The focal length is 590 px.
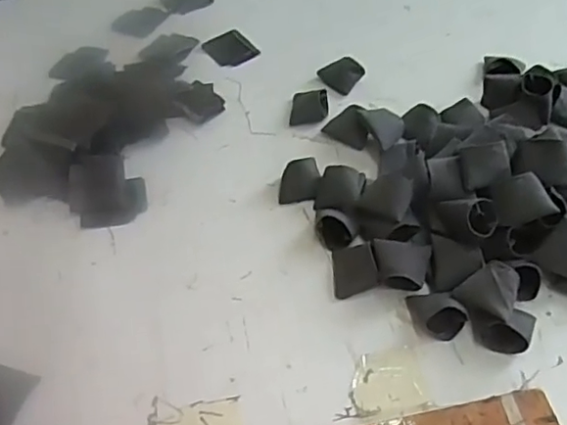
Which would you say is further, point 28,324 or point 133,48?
point 133,48

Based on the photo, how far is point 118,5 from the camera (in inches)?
29.22

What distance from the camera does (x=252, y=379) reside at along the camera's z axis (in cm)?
42.0

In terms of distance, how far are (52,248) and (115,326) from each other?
3.83 inches

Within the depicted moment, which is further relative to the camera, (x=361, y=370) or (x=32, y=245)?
(x=32, y=245)

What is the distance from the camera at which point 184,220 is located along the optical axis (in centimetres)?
51.4

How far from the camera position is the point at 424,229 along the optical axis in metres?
0.465

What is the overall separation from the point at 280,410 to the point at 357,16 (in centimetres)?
48.6

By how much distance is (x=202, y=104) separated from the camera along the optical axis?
1.976 feet

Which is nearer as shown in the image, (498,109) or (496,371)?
(496,371)

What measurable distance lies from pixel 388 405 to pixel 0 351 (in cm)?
28.1

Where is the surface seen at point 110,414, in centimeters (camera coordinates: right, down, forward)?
(-11.7, 13.7, 40.7)

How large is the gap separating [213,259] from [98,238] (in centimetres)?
10.2

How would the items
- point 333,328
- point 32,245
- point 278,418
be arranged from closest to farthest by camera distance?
1. point 278,418
2. point 333,328
3. point 32,245

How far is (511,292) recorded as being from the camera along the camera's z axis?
41.7 centimetres

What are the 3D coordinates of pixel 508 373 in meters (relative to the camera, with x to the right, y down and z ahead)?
(0.158, 0.113, 0.410)

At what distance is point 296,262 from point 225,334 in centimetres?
8.2

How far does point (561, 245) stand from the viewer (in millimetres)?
441

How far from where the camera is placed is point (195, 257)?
49.0 cm

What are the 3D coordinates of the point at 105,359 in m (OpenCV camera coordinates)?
(-0.129, 0.106, 0.434)

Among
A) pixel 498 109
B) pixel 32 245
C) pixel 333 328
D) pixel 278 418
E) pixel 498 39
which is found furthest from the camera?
pixel 498 39

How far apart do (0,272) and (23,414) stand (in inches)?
5.20

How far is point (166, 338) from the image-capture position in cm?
44.4
